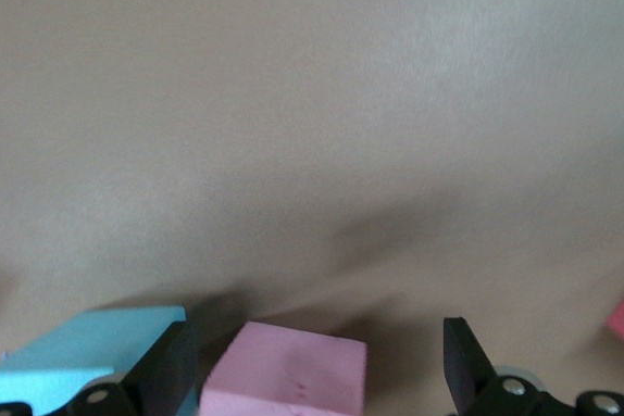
Relative to the jaws, the side-to-side position of the dull pink block at (282, 381) is 1.7cm left.
From the hand camera's perspective, the dull pink block at (282, 381) is offset from the gripper centerline by 3.0cm down.
